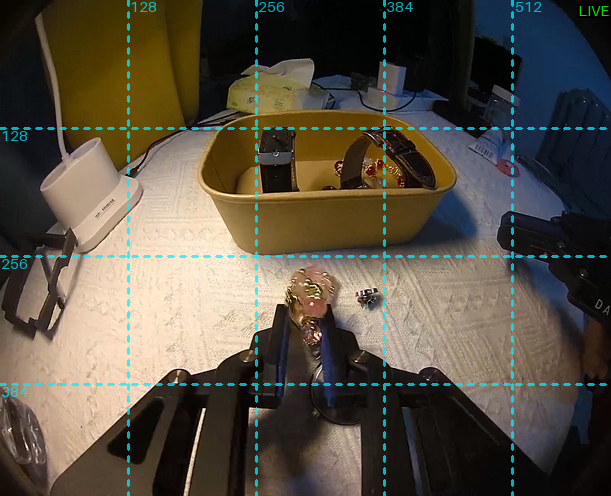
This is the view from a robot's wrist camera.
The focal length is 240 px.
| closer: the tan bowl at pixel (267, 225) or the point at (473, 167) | the tan bowl at pixel (267, 225) |
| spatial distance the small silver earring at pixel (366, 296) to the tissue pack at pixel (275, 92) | 25.2 centimetres |
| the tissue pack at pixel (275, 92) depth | 23.8 centimetres |
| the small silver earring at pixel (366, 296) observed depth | 13.2 centimetres |
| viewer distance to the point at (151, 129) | 24.7 centimetres |
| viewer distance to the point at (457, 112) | 31.0 centimetres |
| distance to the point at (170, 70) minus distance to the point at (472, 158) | -4.3 centimetres |
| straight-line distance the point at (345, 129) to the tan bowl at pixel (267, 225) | 12.7 centimetres |
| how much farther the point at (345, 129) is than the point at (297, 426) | 9.9 centimetres |
